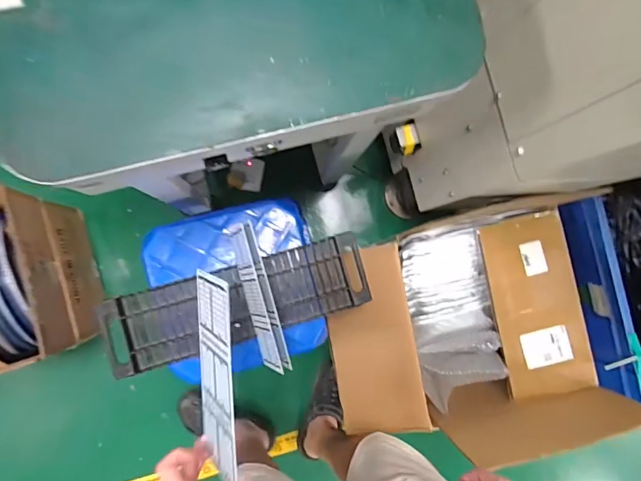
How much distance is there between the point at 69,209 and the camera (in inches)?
47.55

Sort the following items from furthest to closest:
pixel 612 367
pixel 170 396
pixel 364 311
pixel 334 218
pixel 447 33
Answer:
pixel 334 218
pixel 170 396
pixel 612 367
pixel 364 311
pixel 447 33

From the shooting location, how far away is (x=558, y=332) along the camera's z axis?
3.253ft

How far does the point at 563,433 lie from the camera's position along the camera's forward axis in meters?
1.068

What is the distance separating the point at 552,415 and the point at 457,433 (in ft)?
0.785

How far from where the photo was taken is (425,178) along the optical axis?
1.028 meters

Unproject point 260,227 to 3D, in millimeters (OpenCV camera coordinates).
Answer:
(-110, -24, 822)

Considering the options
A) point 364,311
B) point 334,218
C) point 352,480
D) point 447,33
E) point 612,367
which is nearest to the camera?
point 447,33

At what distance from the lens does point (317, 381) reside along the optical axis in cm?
126.7

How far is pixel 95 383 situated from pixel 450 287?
38.41 inches

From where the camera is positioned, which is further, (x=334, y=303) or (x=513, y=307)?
(x=513, y=307)

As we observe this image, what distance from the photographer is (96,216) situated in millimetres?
1214

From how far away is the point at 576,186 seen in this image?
2.908ft

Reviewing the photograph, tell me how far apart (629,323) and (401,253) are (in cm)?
54.6

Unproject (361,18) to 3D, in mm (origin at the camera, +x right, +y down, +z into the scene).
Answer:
(37, -198, 391)

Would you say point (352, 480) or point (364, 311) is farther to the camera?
point (364, 311)

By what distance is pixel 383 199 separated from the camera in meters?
1.367

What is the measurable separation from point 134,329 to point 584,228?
101.0 centimetres

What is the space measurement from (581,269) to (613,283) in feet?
0.309

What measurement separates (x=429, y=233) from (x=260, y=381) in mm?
667

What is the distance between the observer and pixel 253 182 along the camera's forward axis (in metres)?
1.240

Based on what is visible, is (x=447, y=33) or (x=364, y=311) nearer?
(x=447, y=33)

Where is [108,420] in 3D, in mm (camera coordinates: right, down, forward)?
(-578, 488, 1246)
